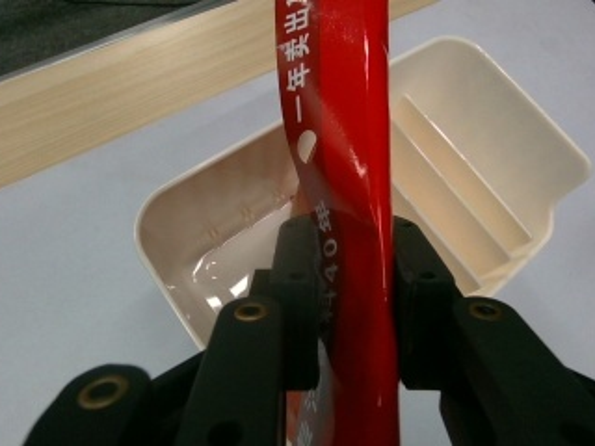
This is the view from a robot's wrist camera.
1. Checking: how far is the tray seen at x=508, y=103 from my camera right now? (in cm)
25.3 cm
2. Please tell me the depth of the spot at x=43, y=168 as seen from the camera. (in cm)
29.9 cm
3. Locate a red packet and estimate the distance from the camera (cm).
x=341, y=112, 8.8 cm
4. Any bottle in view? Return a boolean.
false
